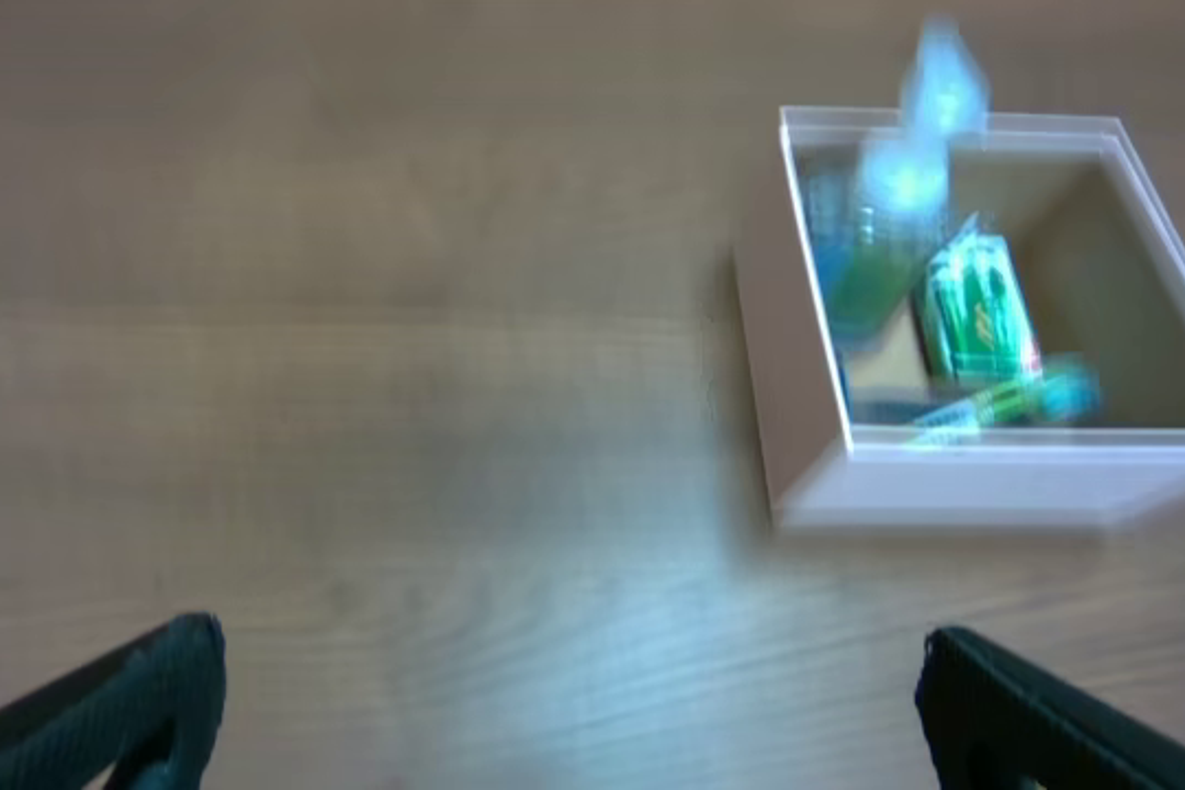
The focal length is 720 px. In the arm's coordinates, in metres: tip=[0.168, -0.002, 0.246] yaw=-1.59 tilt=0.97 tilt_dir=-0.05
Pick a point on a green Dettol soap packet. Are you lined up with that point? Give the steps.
Green Dettol soap packet: pixel (971, 308)
Where the gripper would land if lowered straight down: (539, 750)
Error right in the picture ≈ 0.242 m
Error up in the picture ≈ 0.230 m
Picture right, in the arm's axes = (cos(yaw), sin(yaw)) = (cos(-1.59), sin(-1.59)) = (-0.019, -1.000)
Picture up, in the arm's axes = (-sin(yaw), cos(yaw)) = (1.000, -0.019)
Move = error right × picture right + error up × picture up = 0.242 × (-0.019, -1.000) + 0.230 × (1.000, -0.019) = (0.225, -0.246) m
New position = tip + move = (0.168, -0.002) + (0.225, -0.246) = (0.393, -0.248) m
Length of the move = √(0.225² + (-0.246)²) = 0.333 m
Lined up (within 0.02 m)? 0.333 ≥ 0.02, so no
